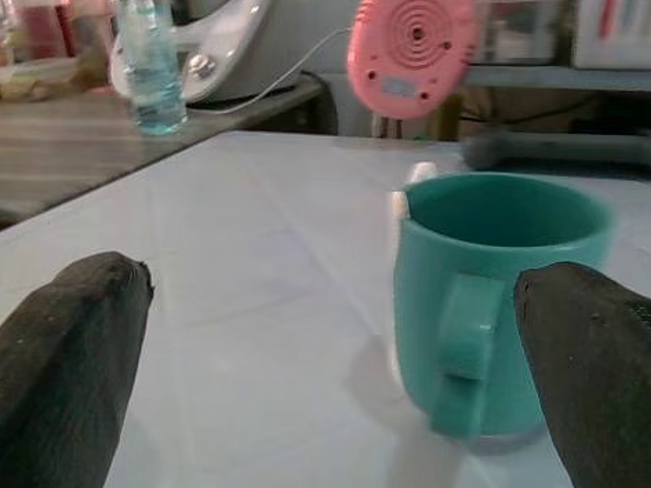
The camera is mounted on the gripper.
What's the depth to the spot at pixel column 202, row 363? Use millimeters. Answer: Approximately 285 mm.
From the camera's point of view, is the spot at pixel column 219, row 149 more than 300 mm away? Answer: Yes.
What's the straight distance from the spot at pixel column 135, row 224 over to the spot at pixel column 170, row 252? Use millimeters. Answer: Approximately 75 mm.
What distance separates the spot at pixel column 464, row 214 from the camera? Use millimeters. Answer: Approximately 252 mm.
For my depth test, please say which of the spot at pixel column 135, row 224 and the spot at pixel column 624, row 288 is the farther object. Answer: The spot at pixel column 135, row 224.
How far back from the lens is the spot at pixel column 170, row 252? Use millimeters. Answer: Approximately 411 mm.
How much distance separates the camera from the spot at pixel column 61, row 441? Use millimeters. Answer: Approximately 64 mm.
